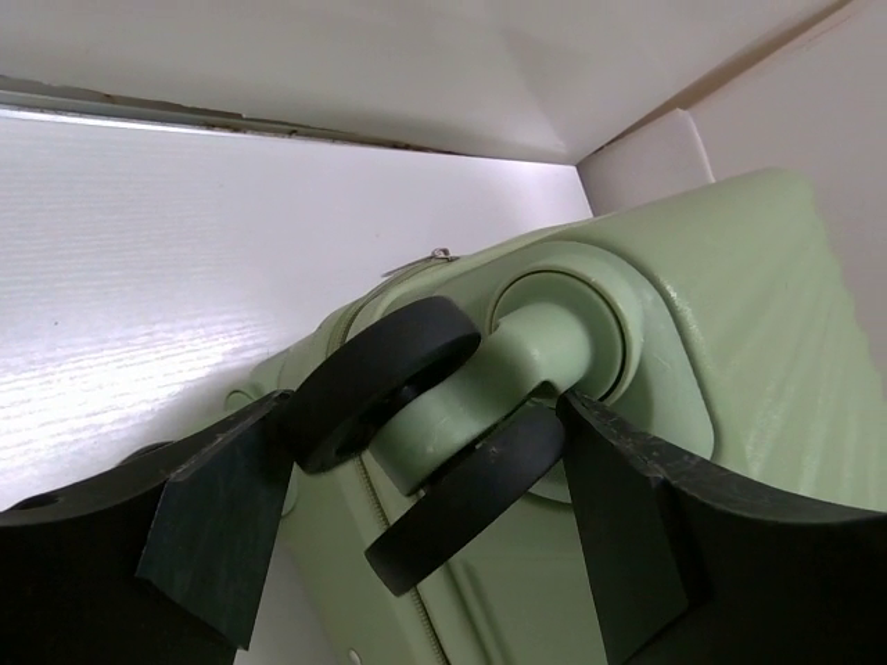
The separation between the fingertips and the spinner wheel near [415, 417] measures 4 centimeters.
